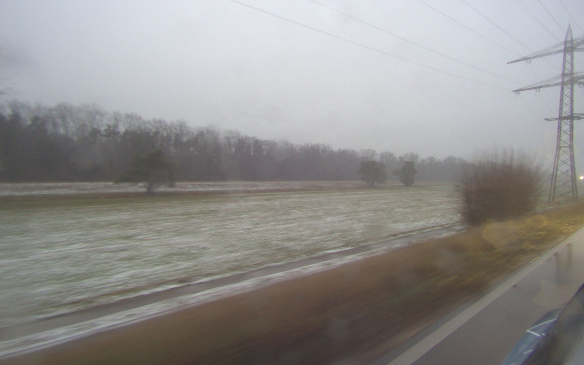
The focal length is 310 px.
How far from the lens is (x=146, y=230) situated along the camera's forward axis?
2378 centimetres

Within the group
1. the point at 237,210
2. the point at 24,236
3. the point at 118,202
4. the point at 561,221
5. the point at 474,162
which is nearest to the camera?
the point at 561,221

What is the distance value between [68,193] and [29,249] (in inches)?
1477

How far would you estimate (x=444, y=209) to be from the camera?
135 feet

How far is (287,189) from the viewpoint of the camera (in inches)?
3022

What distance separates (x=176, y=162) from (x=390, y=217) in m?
38.8

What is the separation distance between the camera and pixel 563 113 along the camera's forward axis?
5777 centimetres

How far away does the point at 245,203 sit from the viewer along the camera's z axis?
45.8 m

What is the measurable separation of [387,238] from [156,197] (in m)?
42.0

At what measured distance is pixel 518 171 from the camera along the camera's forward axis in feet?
51.7

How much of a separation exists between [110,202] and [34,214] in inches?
459

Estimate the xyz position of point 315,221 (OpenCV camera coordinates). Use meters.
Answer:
(2.27, 3.58, 29.24)

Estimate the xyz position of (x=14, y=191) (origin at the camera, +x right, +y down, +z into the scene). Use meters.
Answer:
(-47.27, 1.43, 52.03)

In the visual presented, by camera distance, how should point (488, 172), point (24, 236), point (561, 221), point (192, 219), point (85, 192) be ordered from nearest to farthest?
point (561, 221) < point (488, 172) < point (24, 236) < point (192, 219) < point (85, 192)

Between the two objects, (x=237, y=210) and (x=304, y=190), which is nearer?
(x=237, y=210)

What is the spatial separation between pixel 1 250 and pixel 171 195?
1457 inches

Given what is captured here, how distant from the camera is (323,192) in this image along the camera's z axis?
243 feet

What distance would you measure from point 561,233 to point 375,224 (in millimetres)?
19212

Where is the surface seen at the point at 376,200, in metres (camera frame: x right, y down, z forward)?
(15.28, 3.02, 55.52)

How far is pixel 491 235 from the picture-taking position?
7734mm

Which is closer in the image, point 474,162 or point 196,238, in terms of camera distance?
point 474,162

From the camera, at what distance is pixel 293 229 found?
2512cm

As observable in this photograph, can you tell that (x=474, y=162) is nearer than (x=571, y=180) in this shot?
Yes
